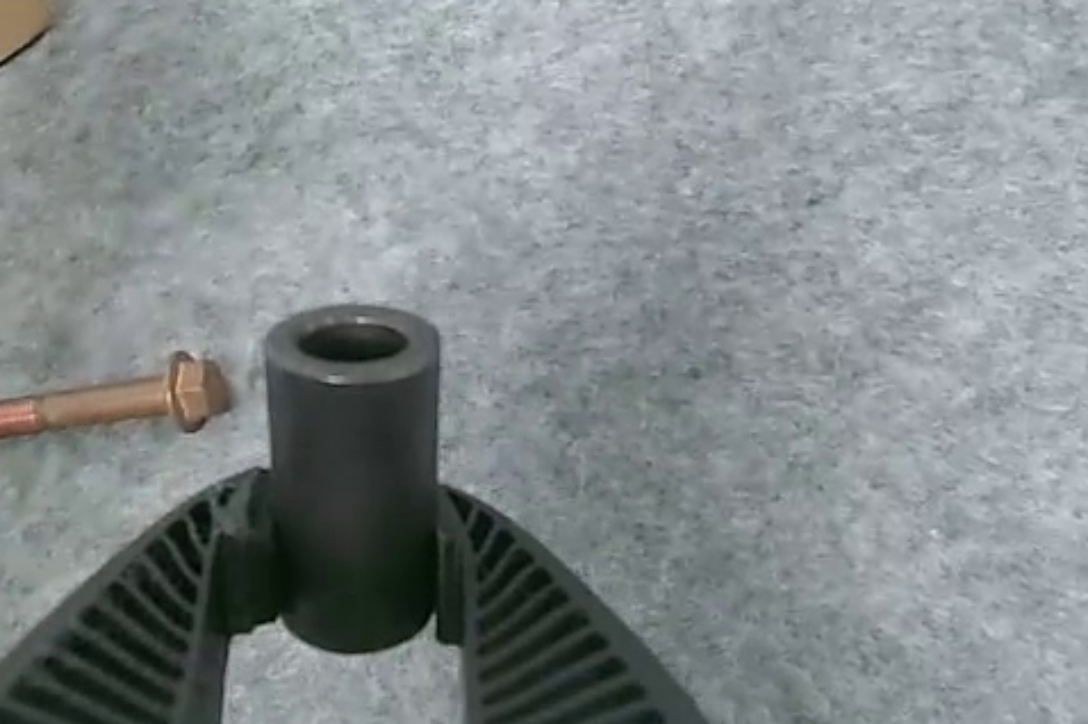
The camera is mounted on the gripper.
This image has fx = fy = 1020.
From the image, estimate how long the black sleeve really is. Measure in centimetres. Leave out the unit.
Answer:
4.2
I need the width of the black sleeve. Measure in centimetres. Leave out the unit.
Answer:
1.9
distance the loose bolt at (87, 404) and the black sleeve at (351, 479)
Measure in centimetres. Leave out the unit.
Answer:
16.6
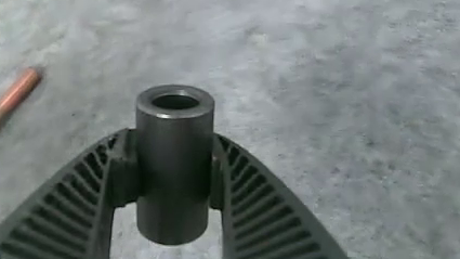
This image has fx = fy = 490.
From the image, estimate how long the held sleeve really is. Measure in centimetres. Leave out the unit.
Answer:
4.2
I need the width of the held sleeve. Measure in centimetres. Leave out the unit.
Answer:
1.7
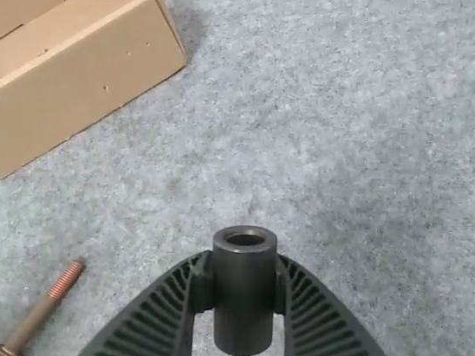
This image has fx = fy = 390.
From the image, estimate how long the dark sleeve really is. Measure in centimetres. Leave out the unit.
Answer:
4.2
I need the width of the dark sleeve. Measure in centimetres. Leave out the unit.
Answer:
1.9
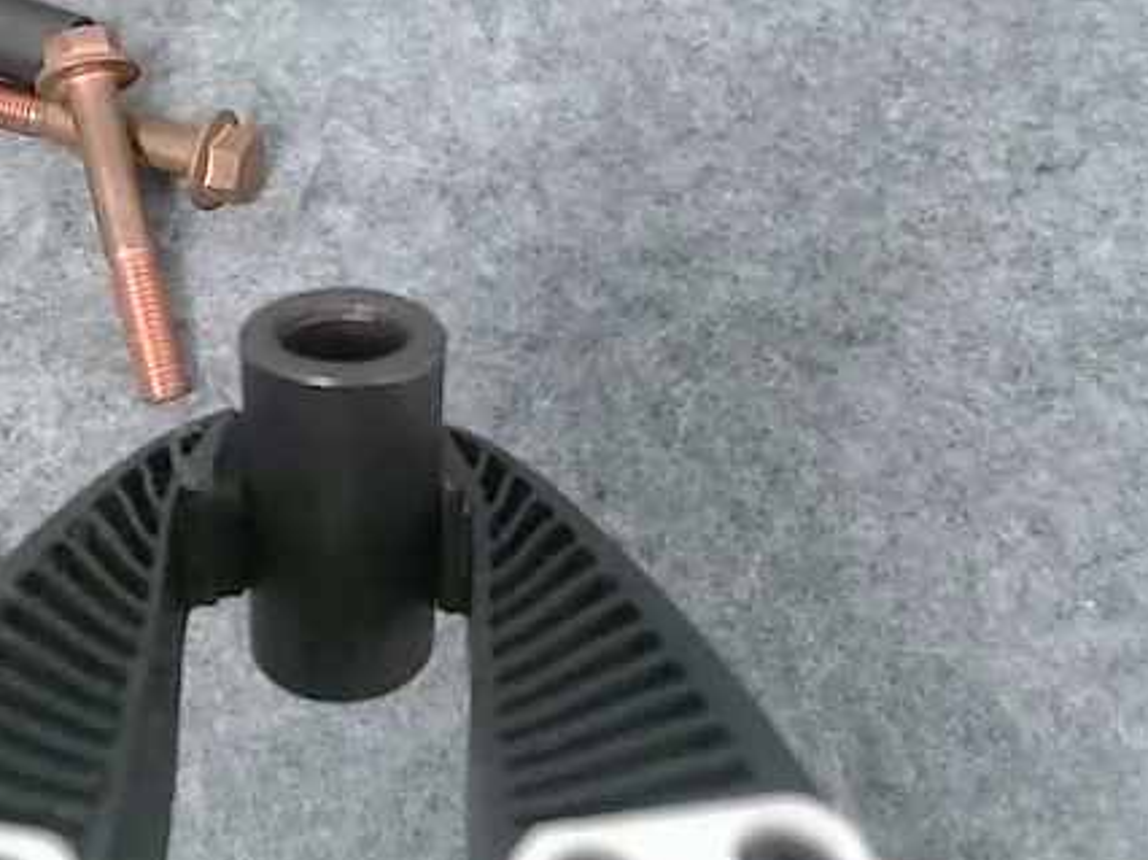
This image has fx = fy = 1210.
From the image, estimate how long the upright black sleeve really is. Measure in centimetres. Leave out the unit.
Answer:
4.3
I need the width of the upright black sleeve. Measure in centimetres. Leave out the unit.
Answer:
2.1
